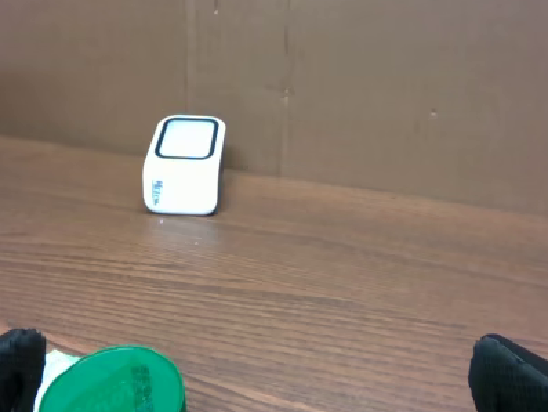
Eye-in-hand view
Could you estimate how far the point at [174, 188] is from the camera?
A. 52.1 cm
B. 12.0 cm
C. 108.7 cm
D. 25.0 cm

A

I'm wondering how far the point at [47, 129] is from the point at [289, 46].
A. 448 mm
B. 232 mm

A

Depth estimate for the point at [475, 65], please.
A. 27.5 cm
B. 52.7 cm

B

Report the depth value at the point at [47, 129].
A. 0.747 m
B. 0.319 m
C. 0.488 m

A

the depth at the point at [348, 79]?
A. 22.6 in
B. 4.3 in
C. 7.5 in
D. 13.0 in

A

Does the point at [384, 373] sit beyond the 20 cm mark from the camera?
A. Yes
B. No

A

